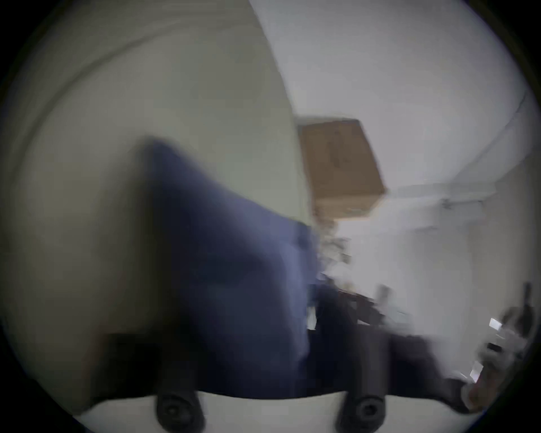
1. How far is it from point <304, 131> over to point <380, 154>, in mm? A rough figure will do. Return JSON.
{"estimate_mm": 908}
2. How far is it from point <349, 95> over to point <222, 123>, in mm? A rough figure will do. Return JSON.
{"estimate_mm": 1068}
3. How far is it from point <402, 264> over to point <230, 131>, in mm? A rough figure will do. Return JSON.
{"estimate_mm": 3739}
4. Depth of point <304, 131> minus depth of point <160, 99>, in mm? A rough figure will do. Return JSON.
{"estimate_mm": 968}
5. depth from camera for point <230, 131>
(Unit: mm) A rough figure will do. Return JSON.
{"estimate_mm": 155}
6. Depth comparison between point <349, 95> and point <402, 264>: which is farther? Return JSON.
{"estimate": "point <402, 264>"}
7. how far away is point <380, 154> from the camera in this shot
(Unit: mm) A rough figure will do. Return JSON.
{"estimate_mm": 1298}
